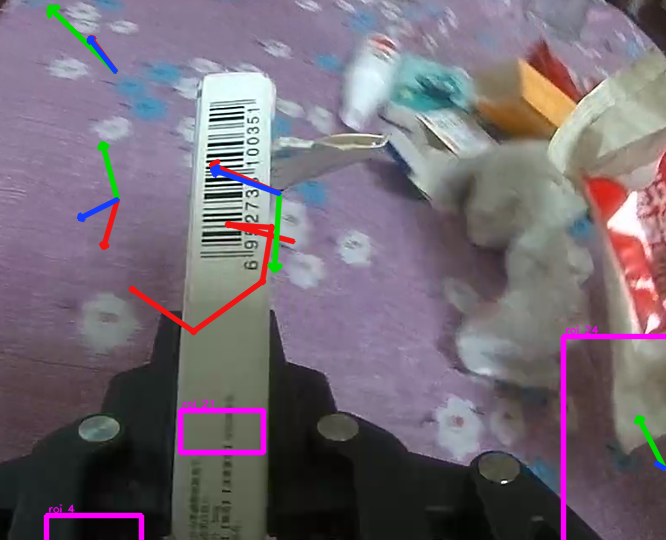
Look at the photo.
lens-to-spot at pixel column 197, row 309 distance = 8.7 cm
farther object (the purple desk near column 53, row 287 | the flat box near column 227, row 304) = the purple desk
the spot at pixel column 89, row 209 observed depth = 21.5 cm
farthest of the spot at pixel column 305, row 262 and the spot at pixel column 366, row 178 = the spot at pixel column 366, row 178
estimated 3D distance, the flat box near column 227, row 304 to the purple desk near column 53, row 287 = 13.5 cm
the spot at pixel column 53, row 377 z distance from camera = 16.4 cm
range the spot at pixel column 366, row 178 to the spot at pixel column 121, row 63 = 17.2 cm
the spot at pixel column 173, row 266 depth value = 21.2 cm
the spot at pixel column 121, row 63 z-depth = 29.3 cm
